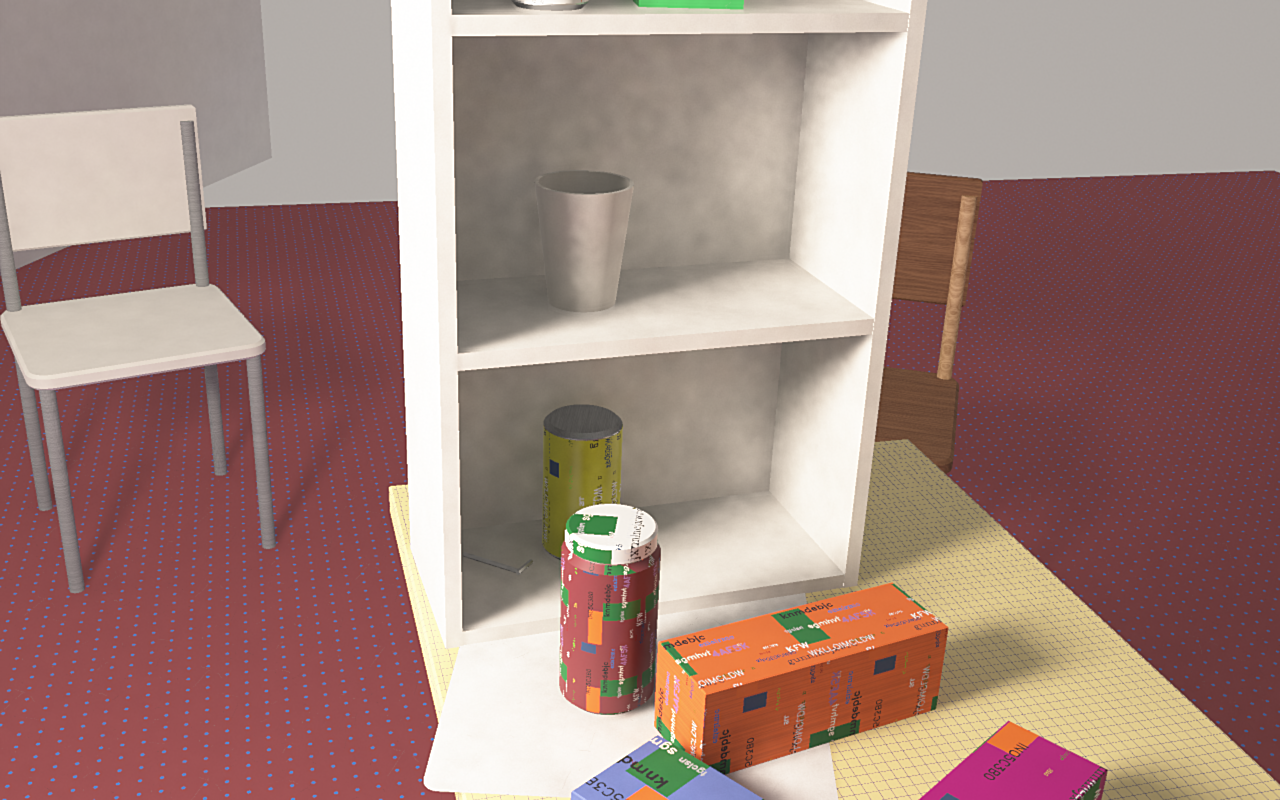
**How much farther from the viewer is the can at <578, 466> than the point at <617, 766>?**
22.5 cm

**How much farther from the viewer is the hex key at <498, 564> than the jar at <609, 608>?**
19.9 cm

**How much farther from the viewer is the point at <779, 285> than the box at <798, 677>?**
20.4 cm

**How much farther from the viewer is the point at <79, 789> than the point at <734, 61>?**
99.9 cm

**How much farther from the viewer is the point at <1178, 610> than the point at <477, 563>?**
157.6 cm

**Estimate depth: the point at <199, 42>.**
523.2 cm

